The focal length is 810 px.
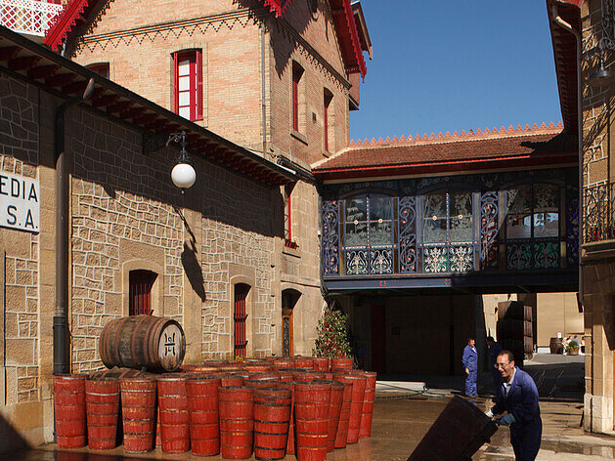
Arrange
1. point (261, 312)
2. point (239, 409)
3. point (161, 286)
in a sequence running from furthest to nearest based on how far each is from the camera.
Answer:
point (261, 312), point (161, 286), point (239, 409)

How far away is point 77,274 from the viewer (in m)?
11.5

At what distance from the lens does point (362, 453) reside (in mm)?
10551

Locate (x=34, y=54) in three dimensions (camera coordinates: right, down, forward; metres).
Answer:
(-3.43, -2.22, 10.10)

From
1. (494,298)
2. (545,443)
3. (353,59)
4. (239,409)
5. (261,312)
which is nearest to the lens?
(239,409)

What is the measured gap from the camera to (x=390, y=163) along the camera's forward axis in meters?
19.8

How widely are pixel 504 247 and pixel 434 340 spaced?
1013cm

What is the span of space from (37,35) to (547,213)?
13.8 m

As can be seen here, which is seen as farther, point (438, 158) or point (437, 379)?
point (437, 379)

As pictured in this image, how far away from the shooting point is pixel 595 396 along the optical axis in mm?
12868

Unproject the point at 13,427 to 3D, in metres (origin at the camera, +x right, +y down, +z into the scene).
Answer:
(-3.62, 2.41, 10.13)

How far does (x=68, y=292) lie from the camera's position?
11.2 m

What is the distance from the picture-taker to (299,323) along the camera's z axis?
65.7 feet

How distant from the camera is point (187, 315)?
48.1 ft

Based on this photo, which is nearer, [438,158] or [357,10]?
[438,158]

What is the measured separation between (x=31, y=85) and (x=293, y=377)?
5.19m

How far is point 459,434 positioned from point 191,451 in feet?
14.2

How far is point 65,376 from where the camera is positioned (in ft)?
34.2

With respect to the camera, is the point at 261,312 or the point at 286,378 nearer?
the point at 286,378

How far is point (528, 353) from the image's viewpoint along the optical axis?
27656 mm

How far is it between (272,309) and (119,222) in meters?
6.67

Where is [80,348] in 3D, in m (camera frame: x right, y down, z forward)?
(-3.16, 1.63, 11.39)

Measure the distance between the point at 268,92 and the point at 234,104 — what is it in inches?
35.8
